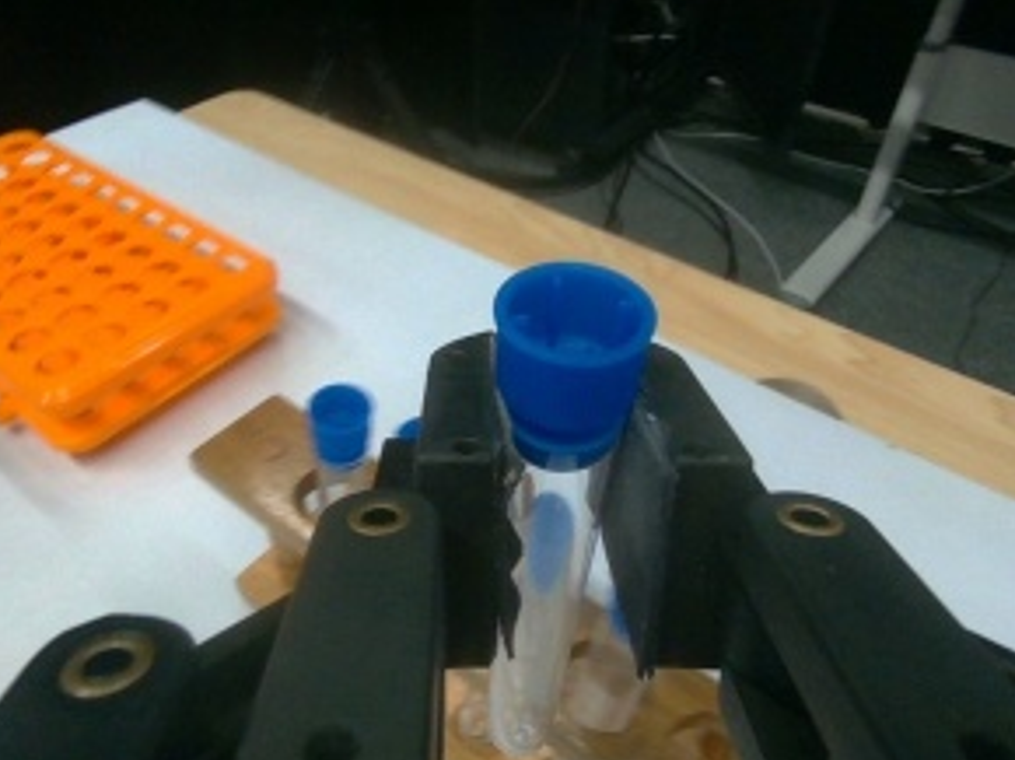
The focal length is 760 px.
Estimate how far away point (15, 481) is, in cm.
33.0
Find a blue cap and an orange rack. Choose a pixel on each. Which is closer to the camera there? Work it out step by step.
Blue cap: at (575, 316), depth ~ 7.2 cm
Orange rack: at (82, 292), depth ~ 35.3 cm
Comparison: 7.2 < 35.3
Closer to the camera: blue cap
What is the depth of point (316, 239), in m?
0.47
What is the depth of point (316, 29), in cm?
162.0
